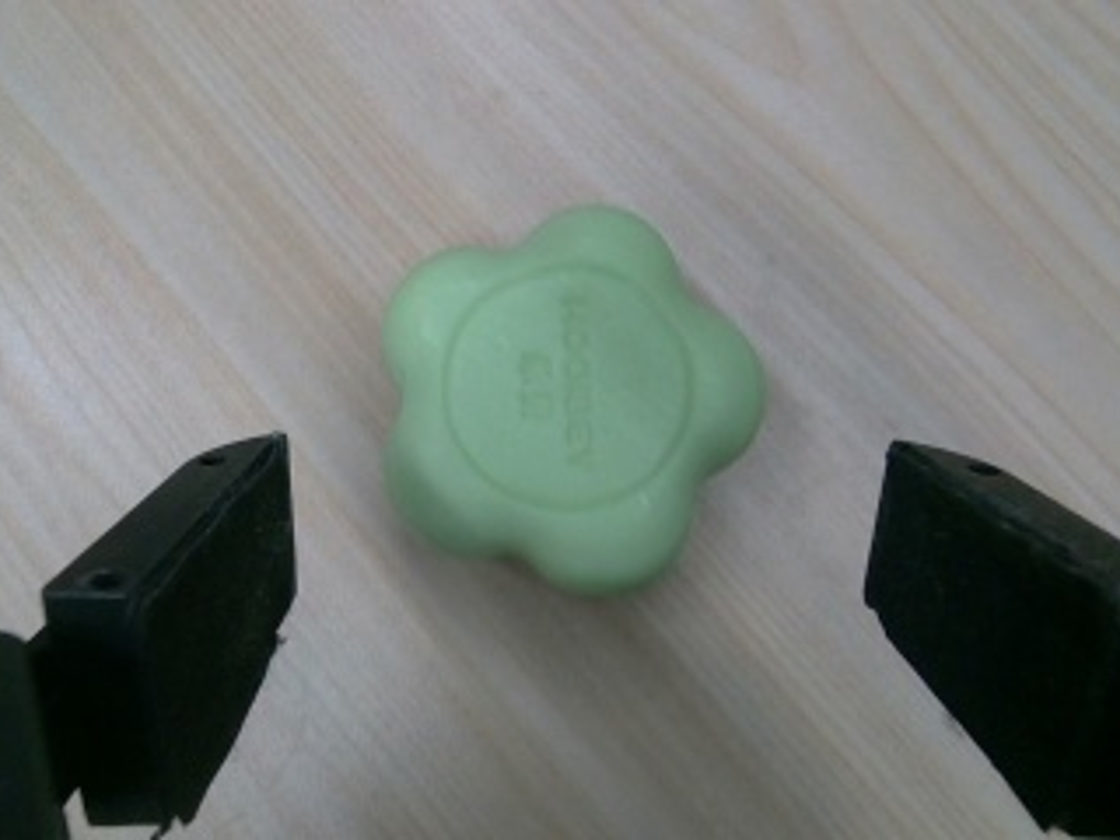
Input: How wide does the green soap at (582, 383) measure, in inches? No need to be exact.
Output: About 2 in.
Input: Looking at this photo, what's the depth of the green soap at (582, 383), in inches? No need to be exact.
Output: Around 5 in.
